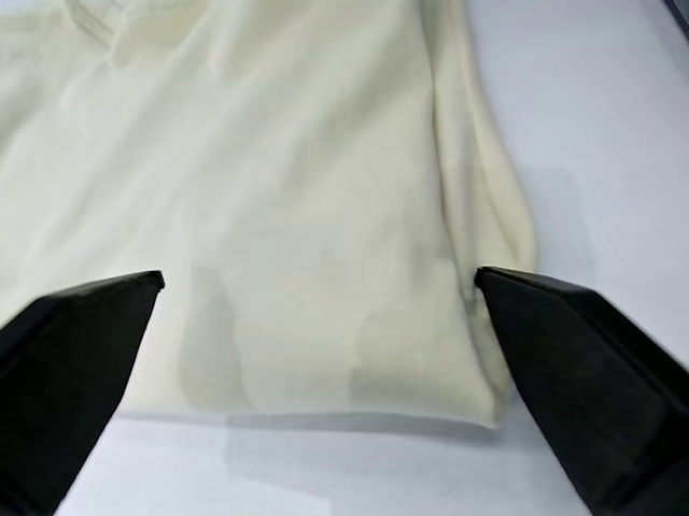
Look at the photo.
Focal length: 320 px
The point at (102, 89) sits 18.3 centimetres from the camera.
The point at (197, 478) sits 11.7 centimetres from the camera.
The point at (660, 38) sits 11.1 centimetres from the camera.
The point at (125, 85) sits 17.6 centimetres from the camera.
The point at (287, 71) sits 13.2 centimetres from the camera.
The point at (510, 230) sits 9.3 centimetres from the camera.
